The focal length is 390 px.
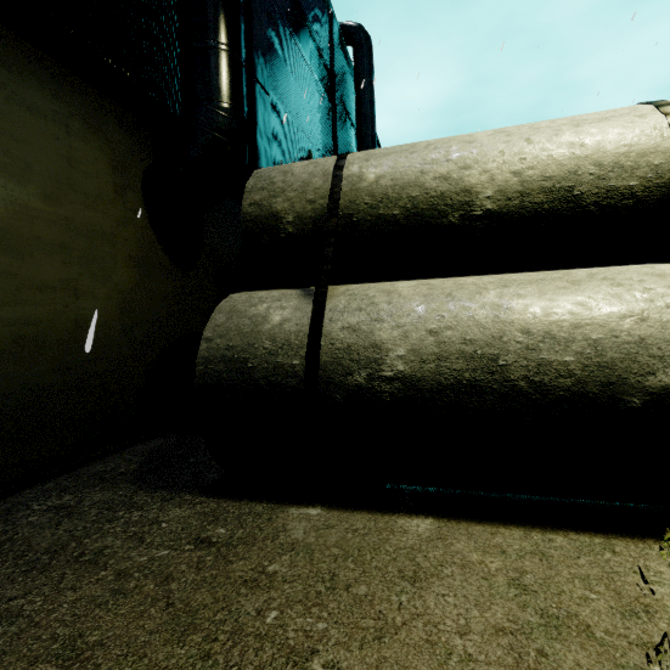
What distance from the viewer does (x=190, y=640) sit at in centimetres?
192

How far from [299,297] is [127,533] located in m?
2.46

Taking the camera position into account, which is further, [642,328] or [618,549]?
[642,328]

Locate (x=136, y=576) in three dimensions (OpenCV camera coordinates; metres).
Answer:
(-1.26, 1.53, 2.43)

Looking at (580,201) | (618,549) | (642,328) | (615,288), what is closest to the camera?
(618,549)

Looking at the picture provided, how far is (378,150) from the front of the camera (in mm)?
4523

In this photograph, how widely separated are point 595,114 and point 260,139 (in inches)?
299

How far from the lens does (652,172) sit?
3.49 m

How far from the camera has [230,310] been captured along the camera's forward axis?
12.8 ft

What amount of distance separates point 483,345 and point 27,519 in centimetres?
403

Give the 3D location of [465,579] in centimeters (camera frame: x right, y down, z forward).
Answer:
(77, 146, 233)

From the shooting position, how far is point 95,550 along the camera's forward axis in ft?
8.99

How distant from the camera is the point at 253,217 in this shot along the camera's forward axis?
4.52 metres

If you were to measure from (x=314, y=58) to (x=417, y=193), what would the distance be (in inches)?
575

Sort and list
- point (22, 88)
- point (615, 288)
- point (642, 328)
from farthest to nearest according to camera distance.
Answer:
point (22, 88) > point (615, 288) > point (642, 328)

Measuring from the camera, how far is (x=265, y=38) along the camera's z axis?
32.8ft

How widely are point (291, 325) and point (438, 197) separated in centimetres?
199

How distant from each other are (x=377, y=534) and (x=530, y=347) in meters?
1.78

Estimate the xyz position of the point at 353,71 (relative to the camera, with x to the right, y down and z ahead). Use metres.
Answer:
(0.96, -14.05, 20.81)

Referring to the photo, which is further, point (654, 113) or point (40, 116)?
point (40, 116)

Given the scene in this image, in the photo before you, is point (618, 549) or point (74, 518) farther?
point (74, 518)

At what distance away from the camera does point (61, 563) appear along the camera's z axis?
2.59m

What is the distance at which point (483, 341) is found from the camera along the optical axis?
119 inches
